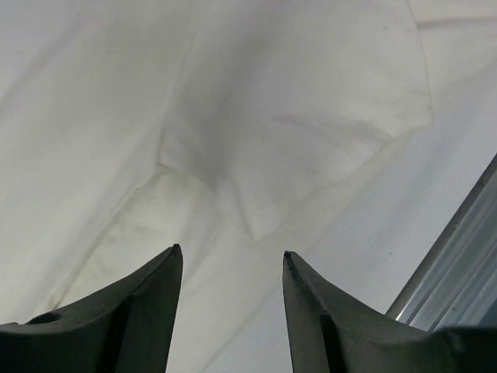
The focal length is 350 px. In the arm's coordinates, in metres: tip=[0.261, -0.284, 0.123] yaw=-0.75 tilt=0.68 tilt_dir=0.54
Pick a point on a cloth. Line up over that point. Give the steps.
Cloth: at (132, 127)
Spot straight below the gripper: (206, 207)
Gap right in the picture: about -0.047 m
Gap up in the picture: about 0.055 m
Picture right, in the arm's axes = (cos(yaw), sin(yaw)) = (cos(-0.75), sin(-0.75)) = (0.732, -0.682)
Picture up, in the arm's axes = (-sin(yaw), cos(yaw)) = (0.682, 0.732)
Move = gap right * picture right + gap up * picture up = -0.047 * (0.732, -0.682) + 0.055 * (0.682, 0.732) = (0.003, 0.072) m
New position = tip + move = (0.261, -0.284) + (0.003, 0.072) = (0.264, -0.212) m
Distance to move = sqrt(0.003^2 + 0.072^2) = 0.072 m
Lined up to begin with (within 0.02 m)? 0.072 >= 0.02, so no
